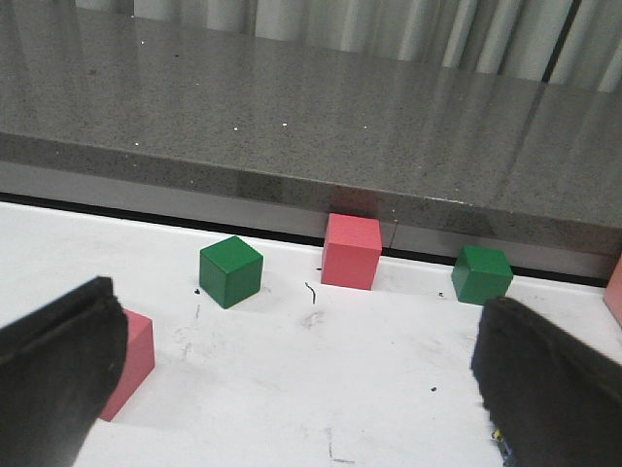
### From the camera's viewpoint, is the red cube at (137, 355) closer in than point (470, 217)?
yes

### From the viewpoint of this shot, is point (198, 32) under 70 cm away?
no

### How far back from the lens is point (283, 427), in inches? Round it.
around 15 in

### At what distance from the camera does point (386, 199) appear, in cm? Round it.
around 56 cm

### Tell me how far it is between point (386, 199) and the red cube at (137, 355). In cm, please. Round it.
around 32 cm

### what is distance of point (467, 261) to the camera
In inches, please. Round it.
around 21 in

